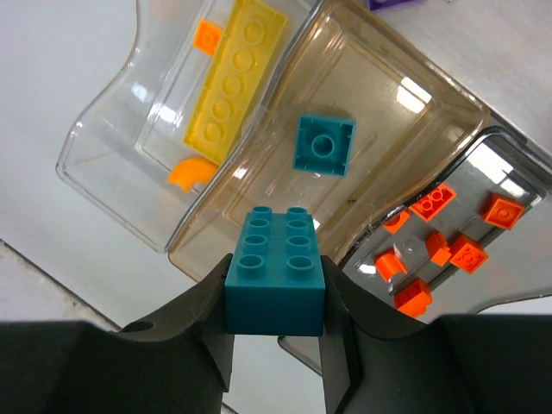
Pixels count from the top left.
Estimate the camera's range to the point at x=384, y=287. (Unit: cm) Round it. 24 cm
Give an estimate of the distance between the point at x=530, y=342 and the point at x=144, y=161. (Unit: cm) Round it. 26 cm
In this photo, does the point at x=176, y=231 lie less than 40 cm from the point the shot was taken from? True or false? true
